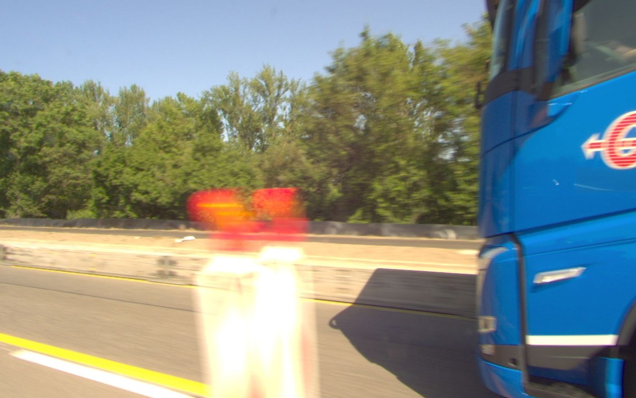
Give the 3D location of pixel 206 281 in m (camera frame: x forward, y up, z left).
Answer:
(7.55, -1.43, 2.02)

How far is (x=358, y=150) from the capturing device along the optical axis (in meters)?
19.2

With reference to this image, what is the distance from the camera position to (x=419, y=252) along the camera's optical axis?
429 inches

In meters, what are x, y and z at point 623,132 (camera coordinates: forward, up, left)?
(2.25, 0.34, -1.61)

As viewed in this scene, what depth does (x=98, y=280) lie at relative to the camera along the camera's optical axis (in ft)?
27.8

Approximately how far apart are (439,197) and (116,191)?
17.8 m

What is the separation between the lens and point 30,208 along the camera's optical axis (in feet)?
96.9

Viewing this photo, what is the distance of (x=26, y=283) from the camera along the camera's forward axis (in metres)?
8.03

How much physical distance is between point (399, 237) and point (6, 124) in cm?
2817

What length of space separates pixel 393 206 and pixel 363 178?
3519 mm

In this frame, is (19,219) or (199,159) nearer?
(199,159)

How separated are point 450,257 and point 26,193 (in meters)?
33.4

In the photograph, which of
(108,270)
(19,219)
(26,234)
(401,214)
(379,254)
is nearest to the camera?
(108,270)

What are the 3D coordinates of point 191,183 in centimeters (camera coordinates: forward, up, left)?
(1998, 70, 605)

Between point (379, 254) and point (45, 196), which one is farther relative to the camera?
point (45, 196)

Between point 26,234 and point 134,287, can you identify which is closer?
point 134,287

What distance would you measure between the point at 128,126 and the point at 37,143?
134ft

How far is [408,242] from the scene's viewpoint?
513 inches

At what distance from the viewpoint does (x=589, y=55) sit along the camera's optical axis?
2338 millimetres

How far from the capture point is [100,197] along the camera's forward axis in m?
24.3

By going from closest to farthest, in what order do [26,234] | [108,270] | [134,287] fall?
1. [134,287]
2. [108,270]
3. [26,234]

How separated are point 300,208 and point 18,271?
14828 mm

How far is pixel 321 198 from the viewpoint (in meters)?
22.8
